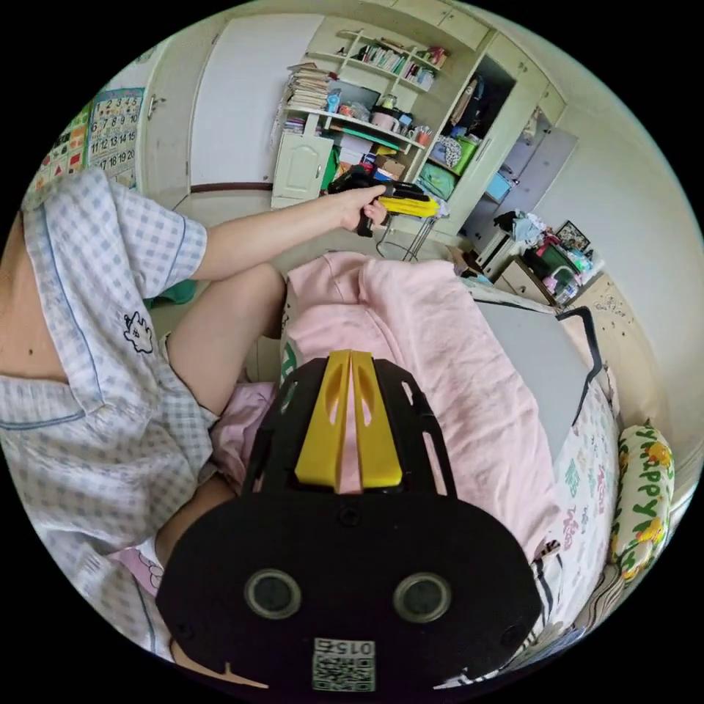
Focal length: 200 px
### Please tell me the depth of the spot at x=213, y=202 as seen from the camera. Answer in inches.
approx. 53.0 inches

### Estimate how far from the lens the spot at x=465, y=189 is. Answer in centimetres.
approx. 153.7 centimetres

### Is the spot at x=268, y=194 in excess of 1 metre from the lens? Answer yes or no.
yes

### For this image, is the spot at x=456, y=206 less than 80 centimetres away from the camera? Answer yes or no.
no

